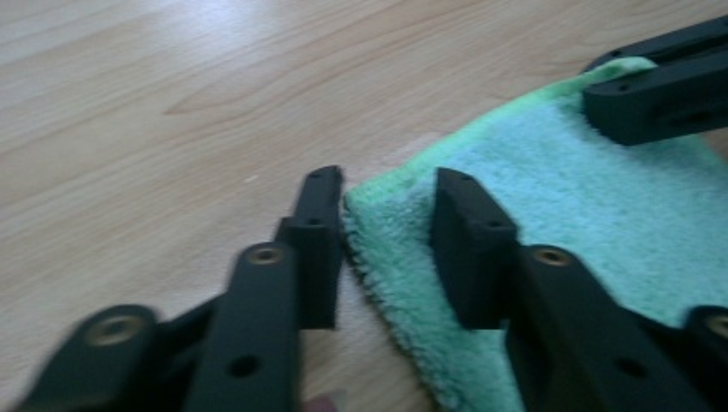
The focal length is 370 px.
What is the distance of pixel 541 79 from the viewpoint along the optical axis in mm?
145

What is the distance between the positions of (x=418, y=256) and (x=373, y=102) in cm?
6.2

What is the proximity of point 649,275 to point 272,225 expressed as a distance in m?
0.105

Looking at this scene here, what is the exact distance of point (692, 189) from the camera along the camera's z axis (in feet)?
0.360

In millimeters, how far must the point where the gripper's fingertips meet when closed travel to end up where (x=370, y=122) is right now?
32

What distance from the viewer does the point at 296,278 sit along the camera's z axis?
67 mm

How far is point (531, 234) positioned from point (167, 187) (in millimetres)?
106

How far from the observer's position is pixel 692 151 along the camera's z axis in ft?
0.383

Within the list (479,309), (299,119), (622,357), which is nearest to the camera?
(622,357)

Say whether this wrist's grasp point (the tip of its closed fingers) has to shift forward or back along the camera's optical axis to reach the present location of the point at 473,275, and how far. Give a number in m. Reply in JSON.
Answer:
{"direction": "back", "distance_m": 0.034}

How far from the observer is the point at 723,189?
0.363 feet

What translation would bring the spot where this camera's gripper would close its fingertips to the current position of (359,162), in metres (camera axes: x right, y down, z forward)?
(-0.006, -0.010, 0.014)

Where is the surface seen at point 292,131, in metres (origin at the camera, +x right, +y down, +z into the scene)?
(-0.024, -0.025, 0.124)

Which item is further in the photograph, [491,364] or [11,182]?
[11,182]

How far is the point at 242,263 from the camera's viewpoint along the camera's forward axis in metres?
0.069

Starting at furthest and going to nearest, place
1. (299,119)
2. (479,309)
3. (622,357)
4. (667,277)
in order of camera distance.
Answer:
(299,119), (667,277), (479,309), (622,357)

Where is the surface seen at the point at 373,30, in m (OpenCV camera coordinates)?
(0.004, -0.070, 0.148)

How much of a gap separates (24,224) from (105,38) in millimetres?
73

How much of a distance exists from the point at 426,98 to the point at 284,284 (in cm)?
9.6

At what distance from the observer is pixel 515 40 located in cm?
15.3

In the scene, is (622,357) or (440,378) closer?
(622,357)

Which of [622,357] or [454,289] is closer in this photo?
[622,357]

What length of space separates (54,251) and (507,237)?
0.382 feet

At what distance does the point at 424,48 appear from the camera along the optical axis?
0.479 feet

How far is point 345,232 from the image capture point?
0.319 ft

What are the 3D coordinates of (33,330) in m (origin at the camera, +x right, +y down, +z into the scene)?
(-0.083, 0.031, 0.093)

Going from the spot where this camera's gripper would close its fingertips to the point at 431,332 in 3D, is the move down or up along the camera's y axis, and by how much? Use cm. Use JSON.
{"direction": "down", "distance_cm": 3.5}
